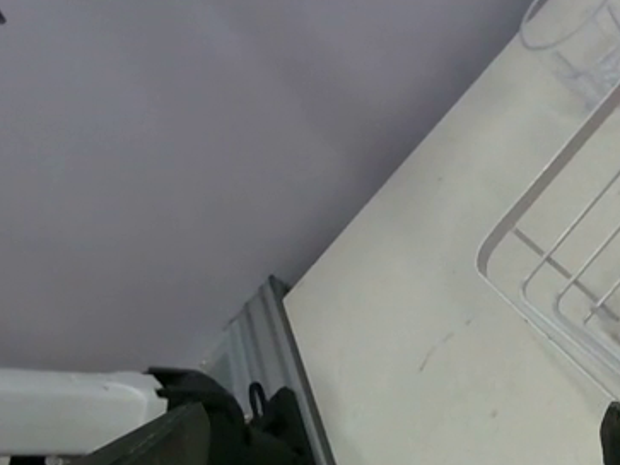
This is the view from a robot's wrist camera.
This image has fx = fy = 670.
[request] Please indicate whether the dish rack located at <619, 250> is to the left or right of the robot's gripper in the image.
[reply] right
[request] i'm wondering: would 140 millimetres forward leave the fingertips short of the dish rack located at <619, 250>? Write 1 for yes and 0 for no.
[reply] 1
